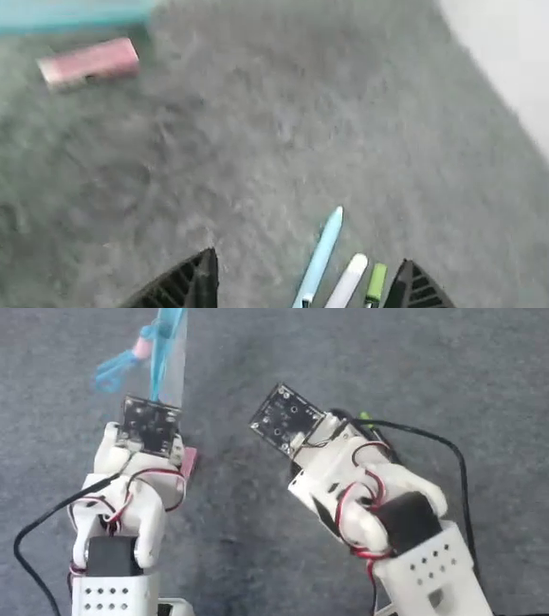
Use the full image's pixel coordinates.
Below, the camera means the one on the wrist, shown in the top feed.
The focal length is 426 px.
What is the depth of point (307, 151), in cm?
32.6
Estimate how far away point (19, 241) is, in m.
0.252
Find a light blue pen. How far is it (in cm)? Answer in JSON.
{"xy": [308, 301], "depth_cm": 29.1}
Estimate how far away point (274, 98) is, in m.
0.331
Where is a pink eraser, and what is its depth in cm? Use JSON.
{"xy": [90, 62], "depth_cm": 28.4}
